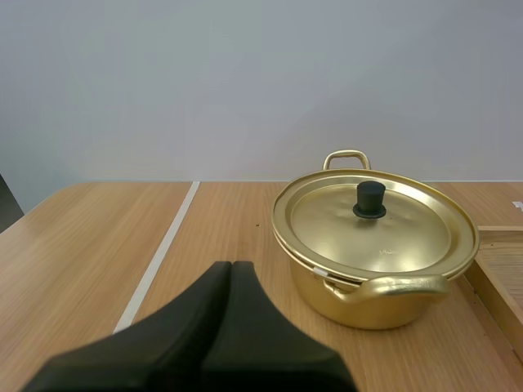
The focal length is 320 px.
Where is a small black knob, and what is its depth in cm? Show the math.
Position in the image: (369, 198)
Edges: (369, 180), (369, 218)
Size in the image = 218 − 180 = 38 px
True size ≈ 3.2 cm
Depth = focal length × true size / size in the image = 320 × 3.2 / 38 = 26.9 cm
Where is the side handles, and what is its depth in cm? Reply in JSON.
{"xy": [398, 287], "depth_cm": 20.2}
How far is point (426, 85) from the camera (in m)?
0.405
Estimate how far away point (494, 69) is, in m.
0.390
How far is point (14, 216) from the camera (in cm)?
56.1
